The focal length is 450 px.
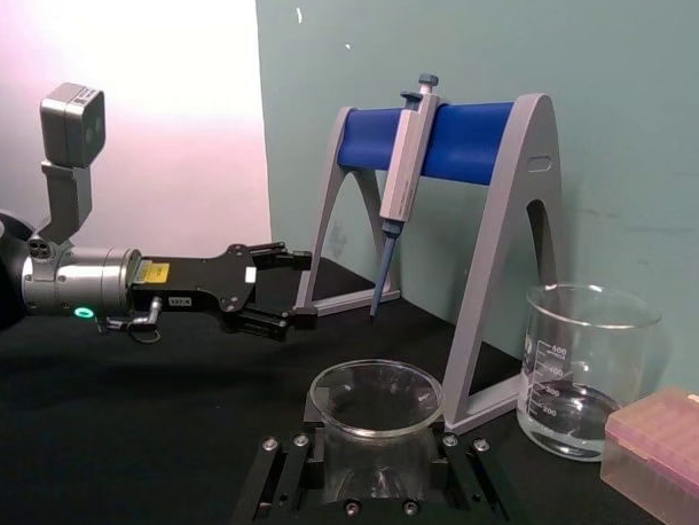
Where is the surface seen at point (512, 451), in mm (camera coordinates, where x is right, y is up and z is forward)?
(130, -150, 356)

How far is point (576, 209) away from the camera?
0.416 metres

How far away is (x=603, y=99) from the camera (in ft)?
1.240

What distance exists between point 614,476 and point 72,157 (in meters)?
0.423

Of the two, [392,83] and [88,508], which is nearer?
[88,508]

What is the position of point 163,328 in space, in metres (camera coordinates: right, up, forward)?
(-0.238, -0.085, 0.577)

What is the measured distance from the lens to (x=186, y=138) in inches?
39.10

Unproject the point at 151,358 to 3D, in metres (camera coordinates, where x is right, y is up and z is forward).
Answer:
(-0.220, -0.107, 0.502)

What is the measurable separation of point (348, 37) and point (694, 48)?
0.495m

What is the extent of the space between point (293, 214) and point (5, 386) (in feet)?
2.058

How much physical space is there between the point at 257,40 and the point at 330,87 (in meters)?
0.345

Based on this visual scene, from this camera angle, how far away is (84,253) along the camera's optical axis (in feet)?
1.155

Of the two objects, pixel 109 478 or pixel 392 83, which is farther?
pixel 392 83

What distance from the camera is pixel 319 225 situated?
1.906 ft

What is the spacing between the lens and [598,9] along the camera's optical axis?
369 mm

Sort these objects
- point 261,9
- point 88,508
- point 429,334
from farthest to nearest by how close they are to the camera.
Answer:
point 261,9 > point 429,334 > point 88,508

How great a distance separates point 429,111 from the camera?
1.340 ft

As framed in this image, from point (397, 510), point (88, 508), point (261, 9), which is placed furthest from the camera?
point (261, 9)

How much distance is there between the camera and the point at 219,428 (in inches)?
15.20

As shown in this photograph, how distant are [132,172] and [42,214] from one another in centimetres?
19.5

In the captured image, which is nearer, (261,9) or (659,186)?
(659,186)

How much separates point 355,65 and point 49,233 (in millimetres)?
521

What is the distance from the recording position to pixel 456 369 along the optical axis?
0.370 metres
